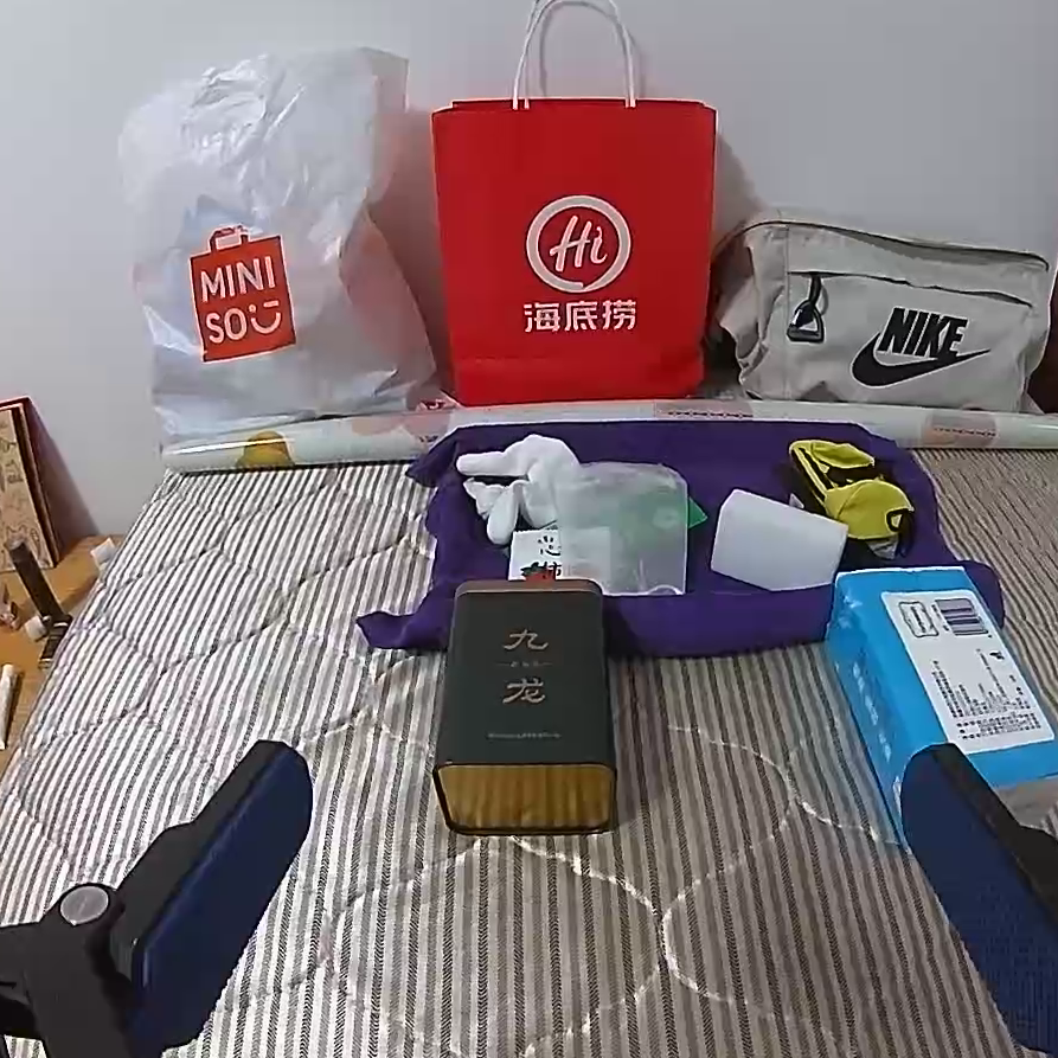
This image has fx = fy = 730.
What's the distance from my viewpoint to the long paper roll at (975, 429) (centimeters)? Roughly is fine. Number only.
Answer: 61
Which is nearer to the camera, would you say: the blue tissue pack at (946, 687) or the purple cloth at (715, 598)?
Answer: blue tissue pack
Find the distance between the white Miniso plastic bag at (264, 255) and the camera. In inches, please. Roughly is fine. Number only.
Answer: 19
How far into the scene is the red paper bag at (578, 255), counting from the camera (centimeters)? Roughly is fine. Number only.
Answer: 57
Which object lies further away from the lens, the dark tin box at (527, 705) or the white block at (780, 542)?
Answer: white block
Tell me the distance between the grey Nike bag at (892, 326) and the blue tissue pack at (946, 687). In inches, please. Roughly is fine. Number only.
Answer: 15
